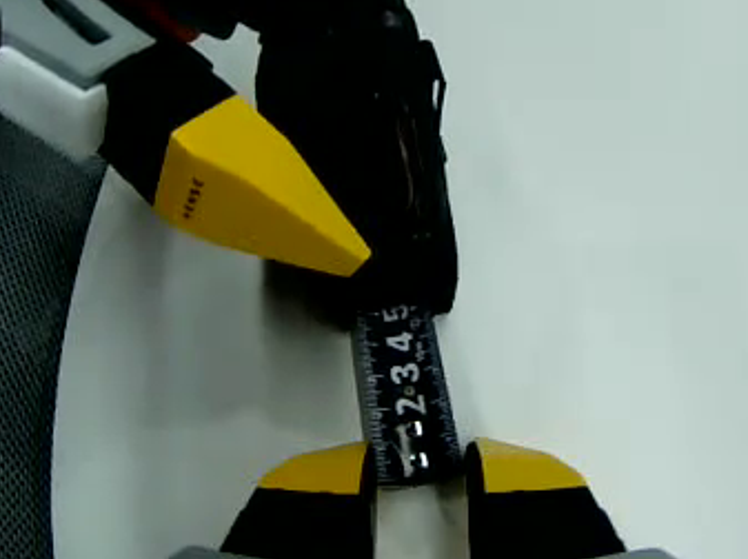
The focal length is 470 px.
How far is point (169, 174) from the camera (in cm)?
8.7
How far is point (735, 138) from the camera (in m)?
0.182
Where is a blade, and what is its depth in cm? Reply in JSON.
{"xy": [402, 373], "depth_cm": 12.7}
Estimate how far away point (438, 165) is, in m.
0.121
